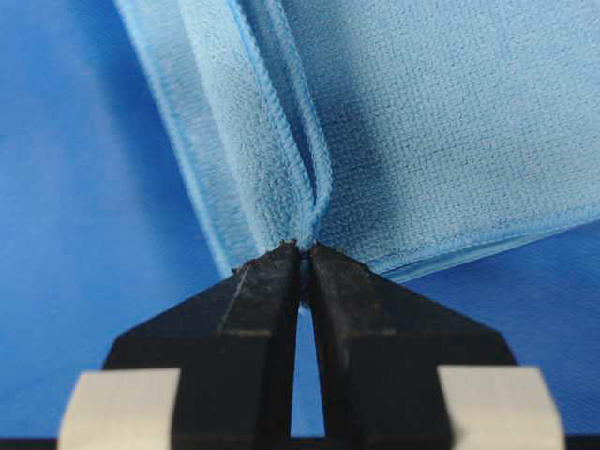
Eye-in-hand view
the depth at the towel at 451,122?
0.187 meters

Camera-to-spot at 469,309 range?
0.192 meters

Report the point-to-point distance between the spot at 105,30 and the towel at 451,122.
0.117 meters

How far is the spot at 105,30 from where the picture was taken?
0.202 meters

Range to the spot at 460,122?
0.187 meters

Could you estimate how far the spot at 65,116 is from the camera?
0.206 meters

